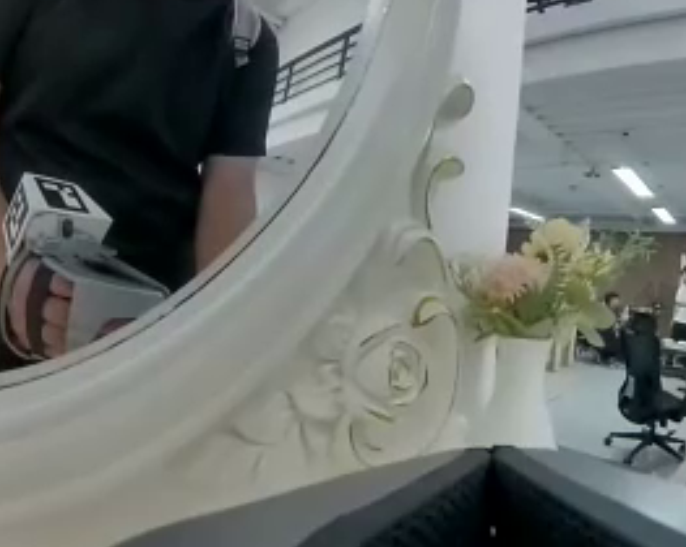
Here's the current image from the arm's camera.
Pixel (306, 253) sits 218 millimetres from the camera.
The depth at pixel (329, 183) is 226 millimetres.
Pixel (418, 35) appears at a camera distance of 250 millimetres.
